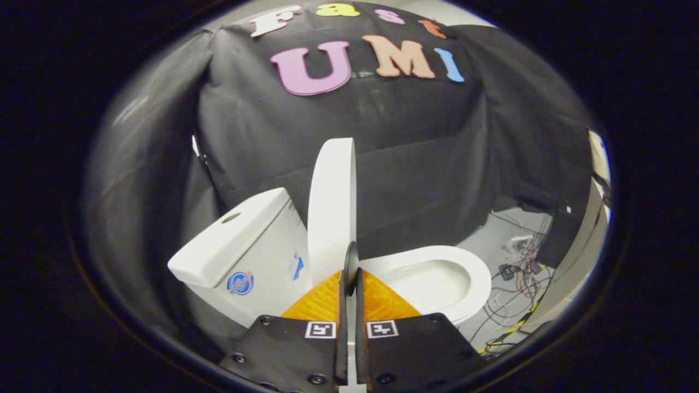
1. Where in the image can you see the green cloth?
no green cloth visible
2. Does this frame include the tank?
yes
